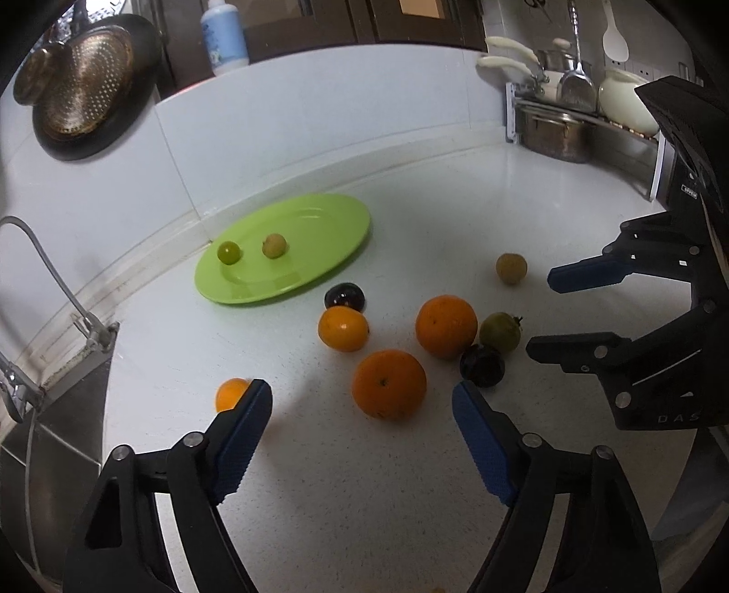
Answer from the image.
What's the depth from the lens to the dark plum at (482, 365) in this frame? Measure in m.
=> 0.149 meters
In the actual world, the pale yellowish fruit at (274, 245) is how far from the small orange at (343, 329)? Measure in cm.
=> 15.4 centimeters
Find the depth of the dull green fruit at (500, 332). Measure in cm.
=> 16.2 centimeters
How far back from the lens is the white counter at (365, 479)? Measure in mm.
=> 135 millimeters
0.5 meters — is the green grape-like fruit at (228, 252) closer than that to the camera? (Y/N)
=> Y
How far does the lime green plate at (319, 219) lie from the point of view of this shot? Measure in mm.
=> 344 millimeters
